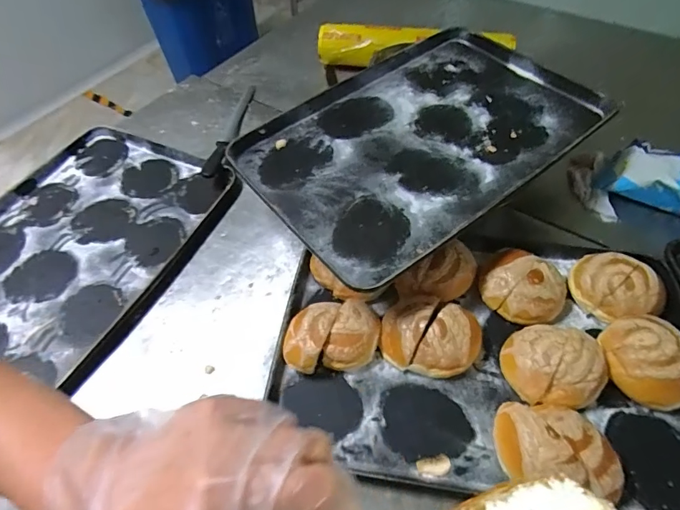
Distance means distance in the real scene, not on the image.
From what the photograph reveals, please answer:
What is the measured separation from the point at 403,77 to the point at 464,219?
383 millimetres

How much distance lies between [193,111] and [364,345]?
74.3 cm

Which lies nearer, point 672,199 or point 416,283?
point 416,283

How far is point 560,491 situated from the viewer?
0.804 ft

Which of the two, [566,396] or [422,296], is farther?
[422,296]

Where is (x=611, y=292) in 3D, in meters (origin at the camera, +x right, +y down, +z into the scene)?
(0.409, 0.056, 0.666)

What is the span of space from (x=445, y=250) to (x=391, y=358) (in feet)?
0.621

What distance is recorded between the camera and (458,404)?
0.629m

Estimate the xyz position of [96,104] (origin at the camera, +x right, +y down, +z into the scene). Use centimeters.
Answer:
(-134.6, -83.3, 244.0)

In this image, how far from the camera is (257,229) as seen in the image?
0.831 m

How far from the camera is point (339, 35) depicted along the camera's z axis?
1101 millimetres

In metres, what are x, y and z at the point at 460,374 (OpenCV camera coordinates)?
(0.176, 0.175, 0.647)

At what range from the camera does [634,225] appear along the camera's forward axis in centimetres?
79.2

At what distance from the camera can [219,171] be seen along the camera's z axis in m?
0.913

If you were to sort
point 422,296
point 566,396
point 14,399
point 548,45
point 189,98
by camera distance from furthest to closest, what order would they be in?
point 548,45 → point 189,98 → point 422,296 → point 566,396 → point 14,399

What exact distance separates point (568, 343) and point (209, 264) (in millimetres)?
594

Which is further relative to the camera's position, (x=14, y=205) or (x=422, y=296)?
(x=14, y=205)

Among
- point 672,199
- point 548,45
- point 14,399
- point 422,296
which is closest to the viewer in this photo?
point 14,399

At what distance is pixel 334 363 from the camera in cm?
65.4

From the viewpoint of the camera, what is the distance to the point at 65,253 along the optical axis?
82.3 cm

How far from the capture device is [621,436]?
60.4 centimetres

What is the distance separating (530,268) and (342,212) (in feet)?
1.000

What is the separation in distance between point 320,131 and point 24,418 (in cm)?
66.2
